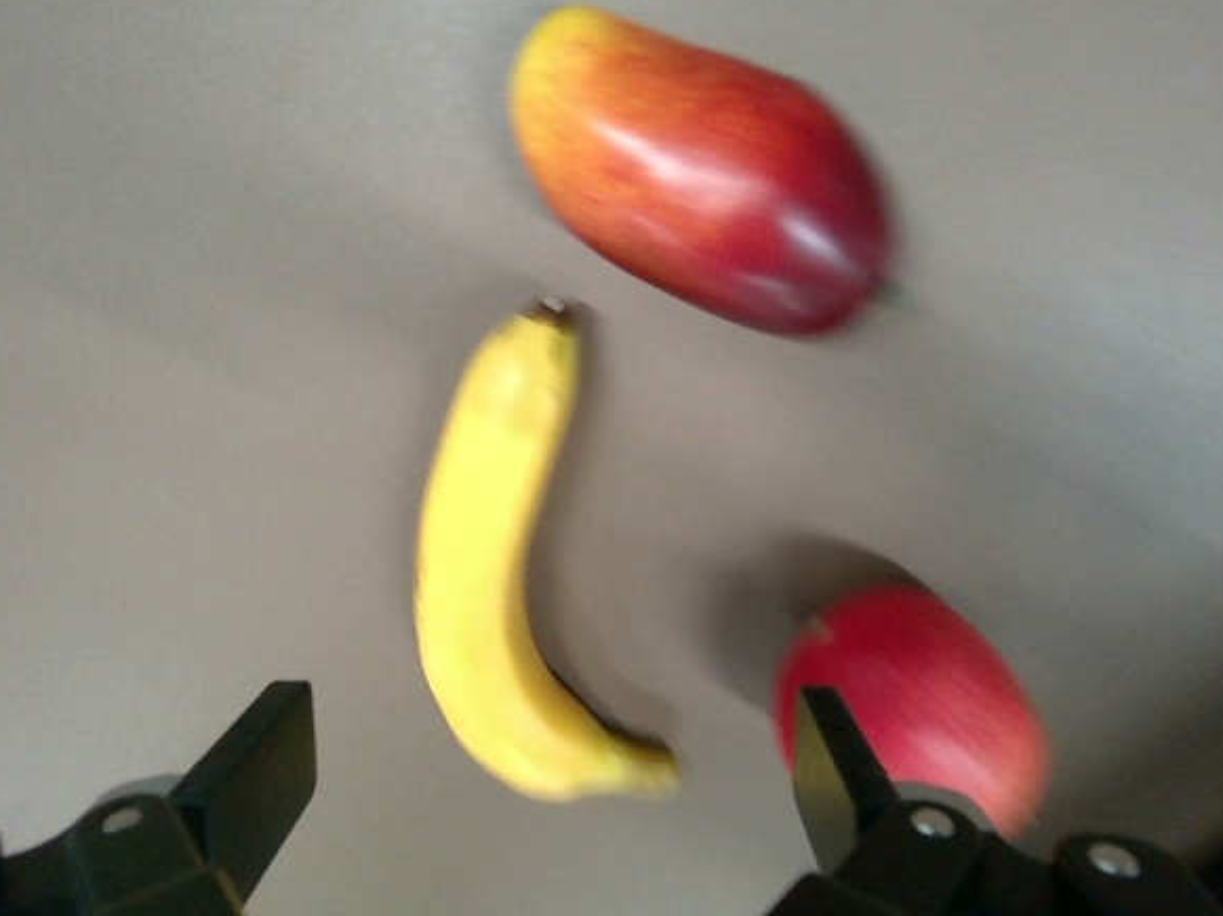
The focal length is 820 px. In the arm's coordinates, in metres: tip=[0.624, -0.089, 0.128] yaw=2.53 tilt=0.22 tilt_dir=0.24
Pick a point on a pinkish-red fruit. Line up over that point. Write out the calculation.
Pinkish-red fruit: pixel (914, 702)
Going straight down, the gripper lands at: (630, 495)
Gap right in the image ~ 0.089 m
Gap up in the image ~ -0.036 m
Image right, in the arm's axes = (cos(yaw), sin(yaw)) = (cos(2.53), sin(2.53)) = (-0.819, 0.574)
Image up, in the arm's axes = (-sin(yaw), cos(yaw)) = (-0.574, -0.819)
Move = gap right * image right + gap up * image up = 0.089 * (-0.819, 0.574) + (-0.036) * (-0.574, -0.819) = (-0.052, 0.081) m
Target = tip + move = (0.624, -0.089) + (-0.052, 0.081) = (0.572, -0.008) m
Distance to move = sqrt((-0.052)**2 + 0.081**2) = 0.096 m
Lined up before the move (within 0.02 m)? 0.096 >= 0.02, so no
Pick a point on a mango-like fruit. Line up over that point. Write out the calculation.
Mango-like fruit: pixel (704, 173)
Going straight down, the gripper lands at: (630, 495)
Gap right in the image ~ 0.028 m
Gap up in the image ~ 0.110 m
Image right, in the arm's axes = (cos(yaw), sin(yaw)) = (cos(2.53), sin(2.53)) = (-0.819, 0.574)
Image up, in the arm's axes = (-sin(yaw), cos(yaw)) = (-0.574, -0.819)
Move = gap right * image right + gap up * image up = 0.028 * (-0.819, 0.574) + 0.110 * (-0.574, -0.819) = (-0.086, -0.074) m
Target = tip + move = (0.624, -0.089) + (-0.086, -0.074) = (0.538, -0.163) m
Distance to move = sqrt((-0.086)**2 + (-0.074)**2) = 0.113 m
Lined up before the move (within 0.02 m)? 0.113 >= 0.02, so no
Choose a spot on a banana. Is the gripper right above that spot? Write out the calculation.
Banana: pixel (504, 578)
Going straight down, the gripper lands at: (630, 495)
Gap right in the image ~ -0.039 m
Gap up in the image ~ -0.019 m
Image right, in the arm's axes = (cos(yaw), sin(yaw)) = (cos(2.53), sin(2.53)) = (-0.819, 0.574)
Image up, in the arm's axes = (-sin(yaw), cos(yaw)) = (-0.574, -0.819)
Move = gap right * image right + gap up * image up = -0.039 * (-0.819, 0.574) + (-0.019) * (-0.574, -0.819) = (0.043, -0.007) m
Target = tip + move = (0.624, -0.089) + (0.043, -0.007) = (0.667, -0.096) m
Distance to move = sqrt(0.043**2 + (-0.007)**2) = 0.044 m
Lined up (within 0.02 m)? 0.044 >= 0.02, so no
